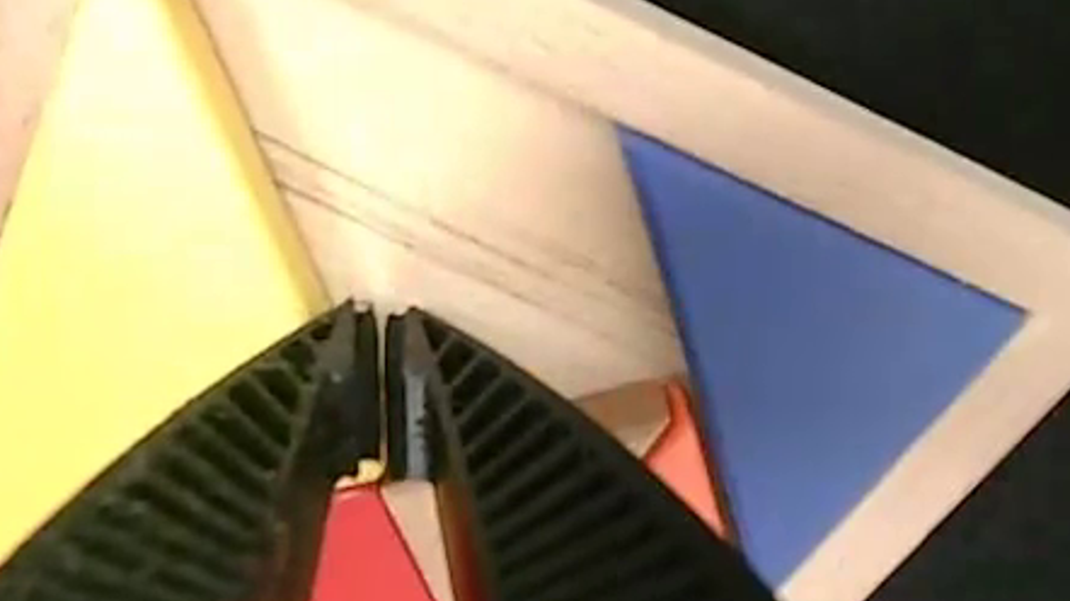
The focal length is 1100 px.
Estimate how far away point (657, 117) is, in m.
0.11
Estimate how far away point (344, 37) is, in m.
0.11
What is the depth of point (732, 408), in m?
0.13
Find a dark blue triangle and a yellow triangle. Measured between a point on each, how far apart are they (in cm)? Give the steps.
Dark blue triangle: at (831, 345), depth ≈ 12.2 cm
Yellow triangle: at (148, 270), depth ≈ 11.9 cm
Difference across the image ≈ 7.5 cm
Depth difference = 12.2 − 11.9 = 0.3 cm
Total distance = √(difference across the image² + depth difference²) = √(7.5² + 0.3²) = 7.5 cm
